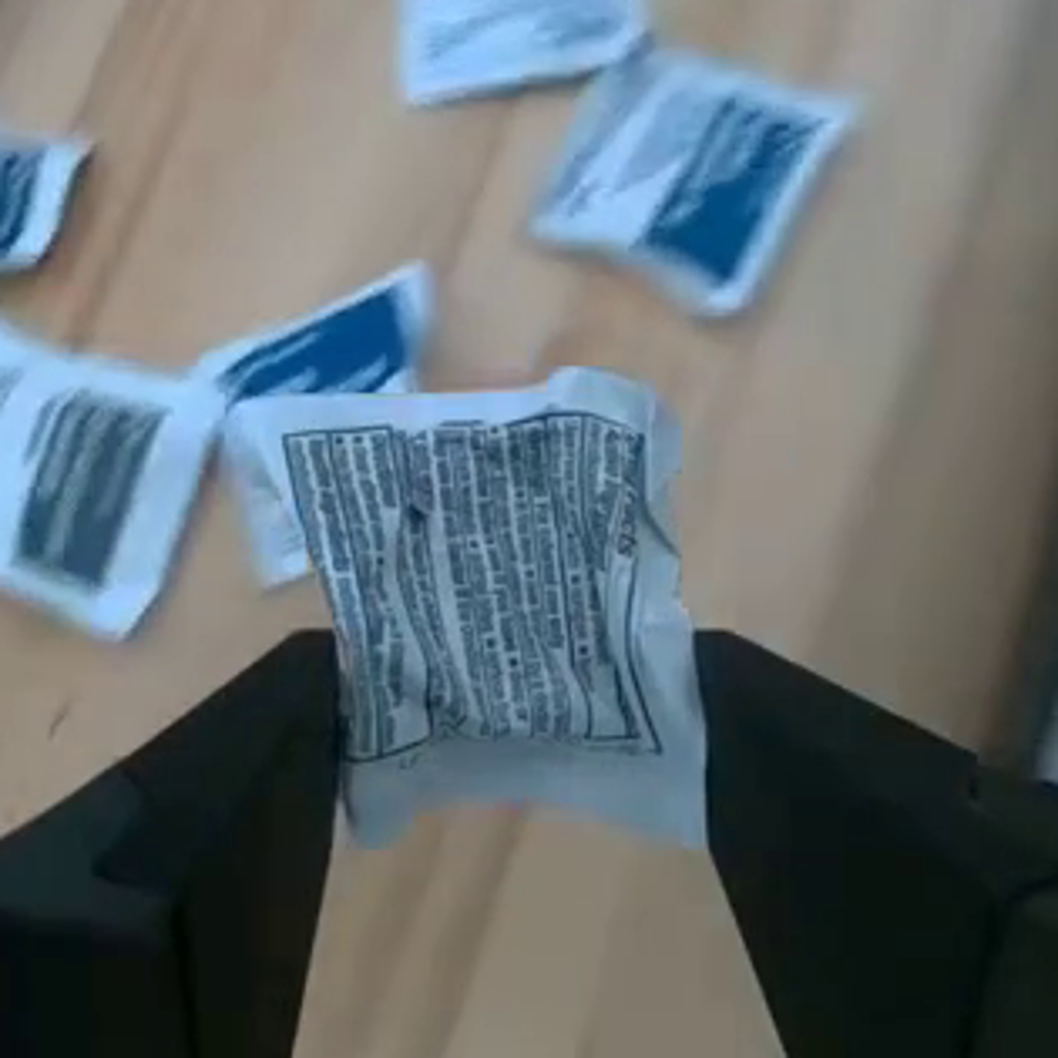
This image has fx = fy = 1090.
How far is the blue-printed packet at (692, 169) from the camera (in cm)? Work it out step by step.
Actual size ≈ 4.7 cm
Edge pixels: (578, 114), (795, 220)
Apparent size = √((795 − 578)² + (220 − 114)²) = 242 px
Distance from the camera = focal length × actual size ÷ apparent size = 1090 × 4.7 ÷ 242 = 21.2 cm
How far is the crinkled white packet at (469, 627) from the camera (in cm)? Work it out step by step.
Actual size ≈ 4.0 cm
Edge pixels: (448, 395), (486, 799)
Apparent size = √((486 − 448)² + (799 − 395)²) = 406 px
Distance from the camera = focal length × actual size ÷ apparent size = 1090 × 4.0 ÷ 406 = 10.7 cm
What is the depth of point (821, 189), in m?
0.207
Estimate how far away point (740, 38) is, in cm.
21.8
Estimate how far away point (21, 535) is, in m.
0.206
